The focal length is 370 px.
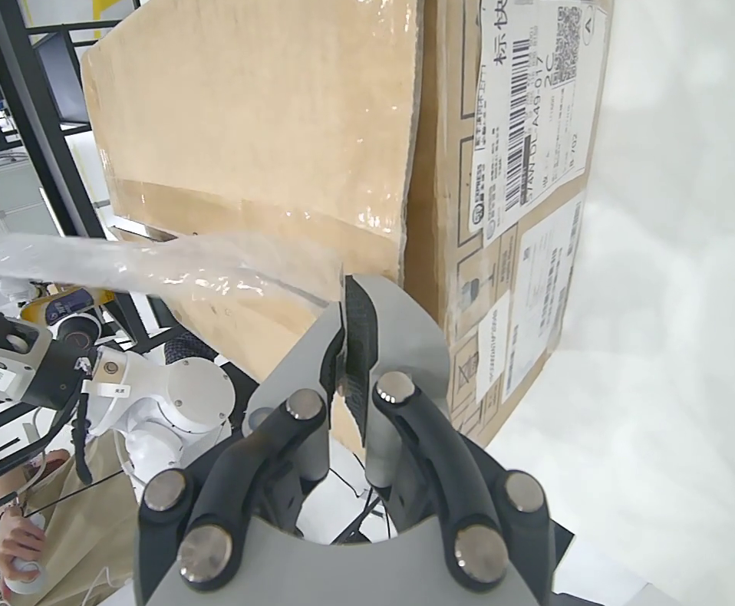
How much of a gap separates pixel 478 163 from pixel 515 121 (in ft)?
0.09

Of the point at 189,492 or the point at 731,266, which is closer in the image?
the point at 189,492

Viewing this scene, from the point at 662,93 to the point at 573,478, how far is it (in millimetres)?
306

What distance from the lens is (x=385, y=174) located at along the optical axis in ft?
0.36

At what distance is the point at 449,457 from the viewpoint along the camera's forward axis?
7.2cm

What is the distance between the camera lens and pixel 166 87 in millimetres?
167

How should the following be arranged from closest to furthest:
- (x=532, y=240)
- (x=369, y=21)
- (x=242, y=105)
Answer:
(x=369, y=21), (x=242, y=105), (x=532, y=240)

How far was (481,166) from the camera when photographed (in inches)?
4.54

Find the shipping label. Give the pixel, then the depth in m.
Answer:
[532,107], 0.130 m

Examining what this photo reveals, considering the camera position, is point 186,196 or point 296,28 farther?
point 186,196

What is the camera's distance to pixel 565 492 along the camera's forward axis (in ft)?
1.13

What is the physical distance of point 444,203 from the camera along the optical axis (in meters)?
0.11

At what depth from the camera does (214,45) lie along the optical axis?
0.424 ft

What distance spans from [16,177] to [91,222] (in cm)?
345.4

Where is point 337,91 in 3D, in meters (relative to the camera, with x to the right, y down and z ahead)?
(-0.010, -0.062, 0.107)

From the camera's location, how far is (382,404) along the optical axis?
0.08 metres

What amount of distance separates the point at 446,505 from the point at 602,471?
12.46 inches

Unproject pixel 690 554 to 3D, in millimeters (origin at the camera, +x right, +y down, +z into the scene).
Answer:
(253, 197, 279)
